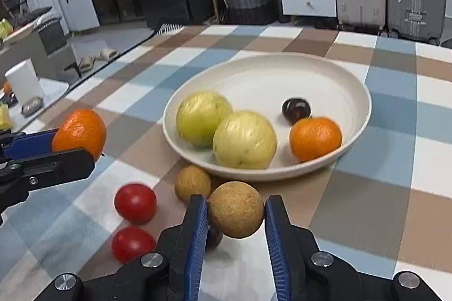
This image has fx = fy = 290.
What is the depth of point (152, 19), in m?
2.070
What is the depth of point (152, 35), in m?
2.005
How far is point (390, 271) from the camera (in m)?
0.143
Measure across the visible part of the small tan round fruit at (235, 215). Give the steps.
Real span ≈ 2.5 cm
Endpoints: (234, 182), (237, 238)
Apparent span = √((237 − 234)² + (238 − 182)²) = 56 px
